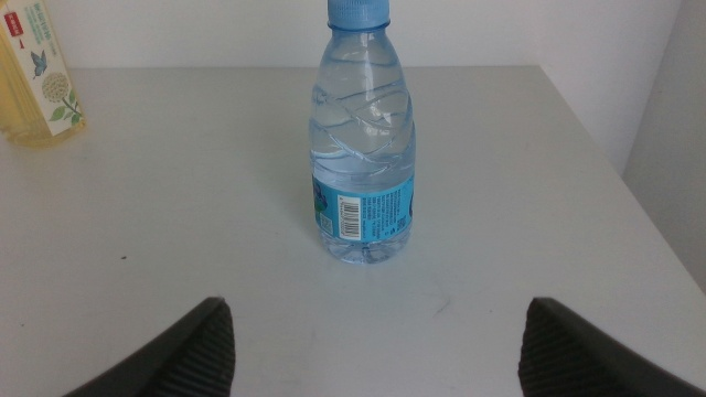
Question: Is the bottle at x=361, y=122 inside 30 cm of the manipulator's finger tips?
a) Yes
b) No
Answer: a) Yes

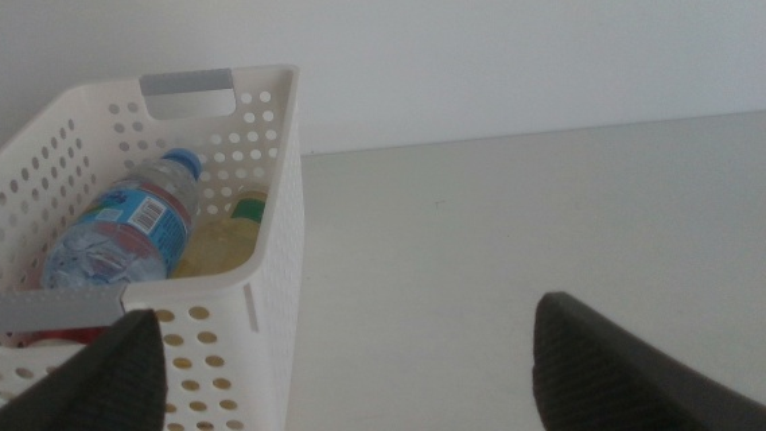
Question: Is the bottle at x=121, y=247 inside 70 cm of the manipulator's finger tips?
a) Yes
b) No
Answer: a) Yes

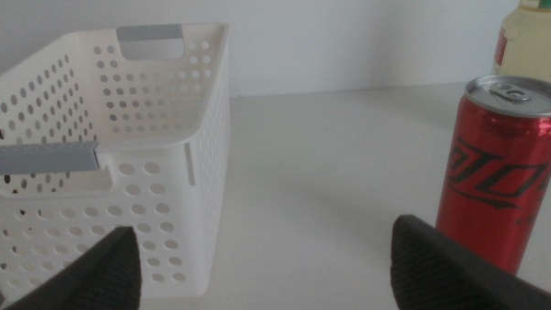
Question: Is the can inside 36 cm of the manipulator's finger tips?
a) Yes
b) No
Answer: a) Yes

